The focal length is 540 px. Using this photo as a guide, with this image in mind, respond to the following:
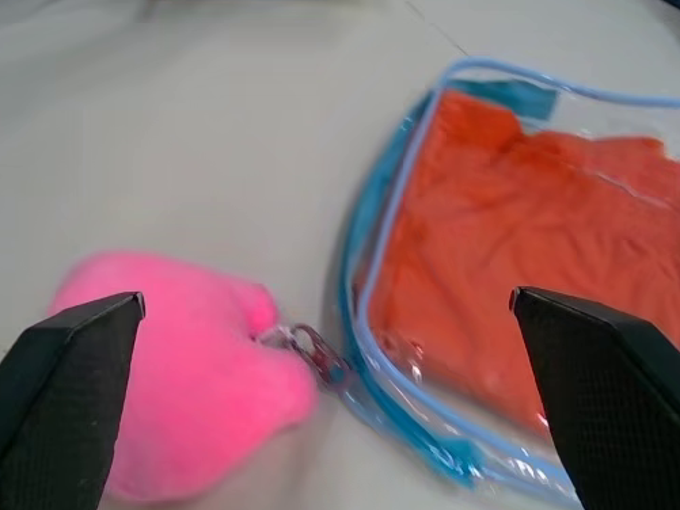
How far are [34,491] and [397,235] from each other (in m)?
0.209

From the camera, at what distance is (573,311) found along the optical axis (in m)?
0.085

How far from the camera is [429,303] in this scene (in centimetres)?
23.9

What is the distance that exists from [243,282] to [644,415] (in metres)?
0.178

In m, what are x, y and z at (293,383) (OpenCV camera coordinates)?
(-0.018, 0.049, 0.201)

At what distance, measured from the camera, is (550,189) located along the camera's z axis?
0.311m

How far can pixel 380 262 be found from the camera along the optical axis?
240 millimetres

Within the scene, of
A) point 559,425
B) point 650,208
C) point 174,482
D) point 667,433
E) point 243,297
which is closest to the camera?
point 667,433

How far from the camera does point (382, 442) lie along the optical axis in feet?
0.737

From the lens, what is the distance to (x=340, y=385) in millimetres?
225

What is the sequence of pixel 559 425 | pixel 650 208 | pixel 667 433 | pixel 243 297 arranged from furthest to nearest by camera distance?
pixel 650 208 → pixel 243 297 → pixel 559 425 → pixel 667 433

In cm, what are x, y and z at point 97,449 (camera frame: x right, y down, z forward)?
(-3.6, 2.9, 7.7)

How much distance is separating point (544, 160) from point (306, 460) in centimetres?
22.2

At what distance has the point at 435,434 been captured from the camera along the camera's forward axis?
8.04 inches

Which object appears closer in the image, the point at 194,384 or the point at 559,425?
the point at 559,425

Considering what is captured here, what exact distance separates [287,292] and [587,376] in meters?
0.190

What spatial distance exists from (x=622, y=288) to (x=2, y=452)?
0.936 ft

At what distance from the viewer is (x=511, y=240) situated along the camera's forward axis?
284mm

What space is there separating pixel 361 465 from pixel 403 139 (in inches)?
7.24

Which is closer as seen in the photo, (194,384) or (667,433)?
(667,433)

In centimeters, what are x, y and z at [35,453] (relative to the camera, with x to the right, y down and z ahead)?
(-3.5, 2.3, 5.9)

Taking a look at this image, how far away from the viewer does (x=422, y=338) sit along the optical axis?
0.226 m
